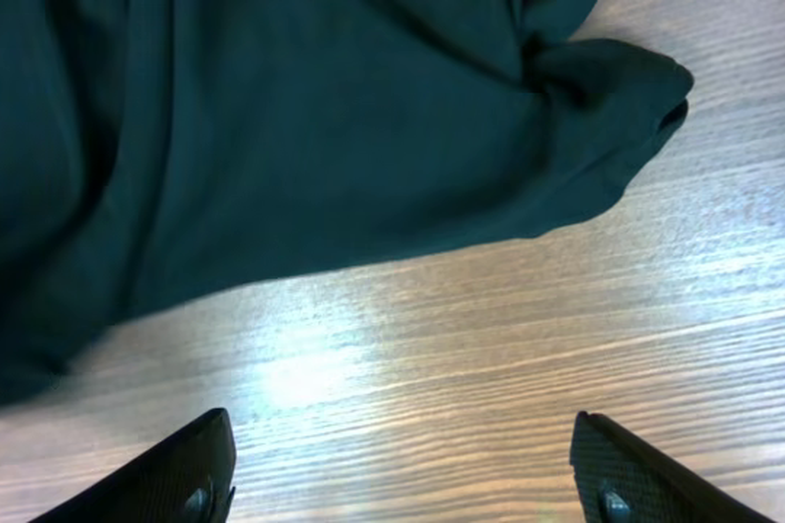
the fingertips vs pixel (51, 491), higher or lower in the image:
higher
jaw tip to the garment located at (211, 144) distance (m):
0.20
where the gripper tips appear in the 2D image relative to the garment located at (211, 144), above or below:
below
